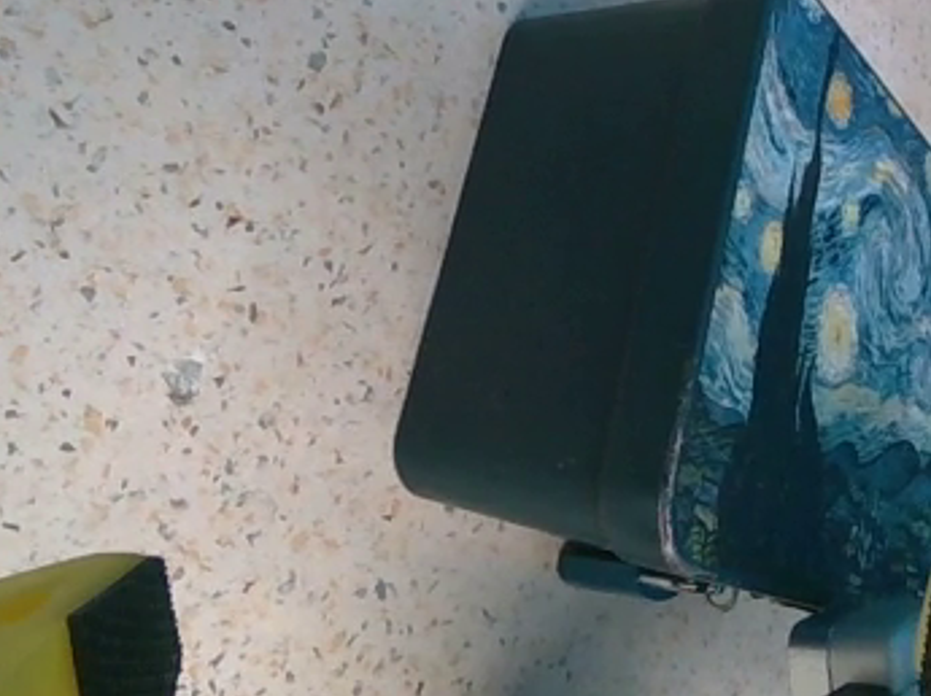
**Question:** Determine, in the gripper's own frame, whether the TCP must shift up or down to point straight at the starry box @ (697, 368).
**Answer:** down

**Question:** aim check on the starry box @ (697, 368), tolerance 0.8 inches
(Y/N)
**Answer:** N

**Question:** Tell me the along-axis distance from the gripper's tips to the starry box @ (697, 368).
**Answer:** ~97 millimeters

